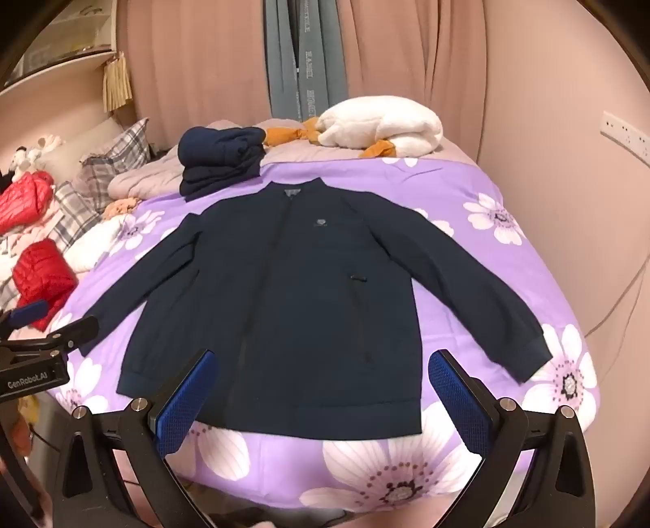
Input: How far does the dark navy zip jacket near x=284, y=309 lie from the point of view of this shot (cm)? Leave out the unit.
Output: 39.0
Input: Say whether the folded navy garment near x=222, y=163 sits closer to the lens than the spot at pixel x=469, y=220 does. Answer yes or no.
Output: no
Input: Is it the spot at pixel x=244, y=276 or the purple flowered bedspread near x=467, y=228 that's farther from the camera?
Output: purple flowered bedspread near x=467, y=228
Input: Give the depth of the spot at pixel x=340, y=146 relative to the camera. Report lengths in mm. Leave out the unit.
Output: 848
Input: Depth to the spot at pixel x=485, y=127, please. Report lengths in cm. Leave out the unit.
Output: 107.6
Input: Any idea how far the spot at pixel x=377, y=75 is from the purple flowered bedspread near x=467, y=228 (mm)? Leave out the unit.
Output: 1107
